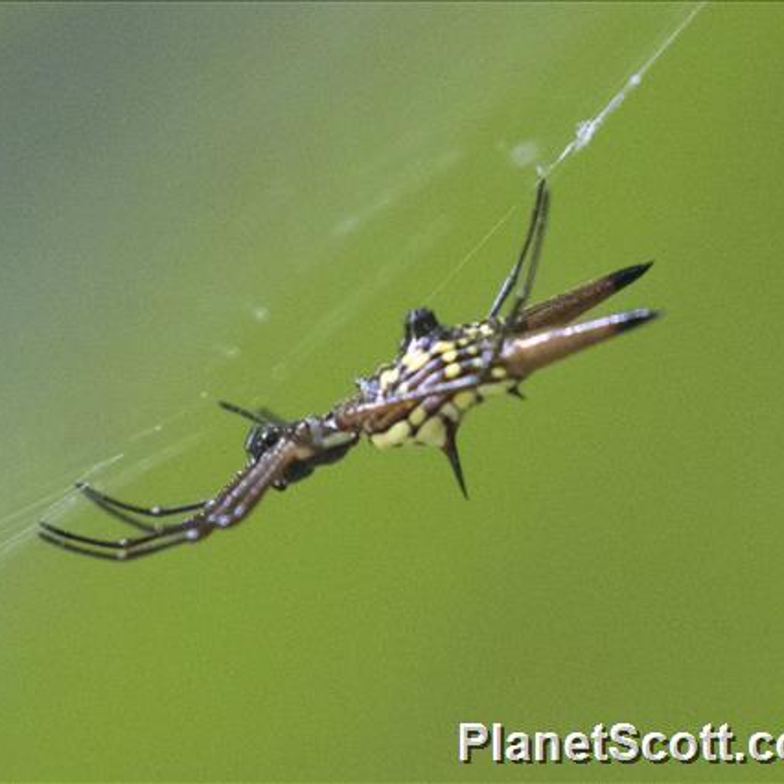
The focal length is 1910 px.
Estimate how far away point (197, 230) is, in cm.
6.9
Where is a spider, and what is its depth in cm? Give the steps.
Position in the image: (389, 400)
Edge pixels: (91, 554), (648, 267)
Span in the image = sqrt((648 - 91)^2 + (554 - 267)^2) = 627 px
Real span ≈ 2.1 cm
Distance from the camera = focal length * real span / span in the image = 1910 * 2.1 / 627 = 6.4 cm
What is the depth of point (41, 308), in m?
0.069
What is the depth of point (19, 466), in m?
0.068
